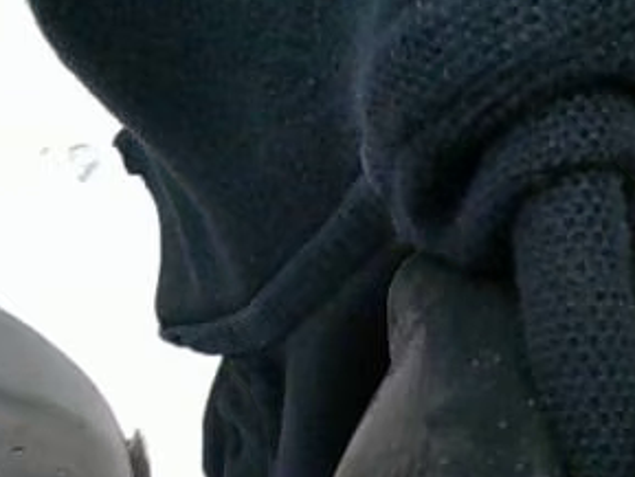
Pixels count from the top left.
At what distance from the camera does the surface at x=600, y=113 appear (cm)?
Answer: 6.3 cm
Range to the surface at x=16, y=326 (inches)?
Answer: 18.6 in
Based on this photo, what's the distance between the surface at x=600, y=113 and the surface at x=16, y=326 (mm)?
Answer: 446 mm
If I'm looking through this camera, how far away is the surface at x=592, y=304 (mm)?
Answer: 58 mm
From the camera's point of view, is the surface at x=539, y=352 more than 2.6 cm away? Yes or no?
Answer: yes
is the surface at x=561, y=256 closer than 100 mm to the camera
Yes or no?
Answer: yes
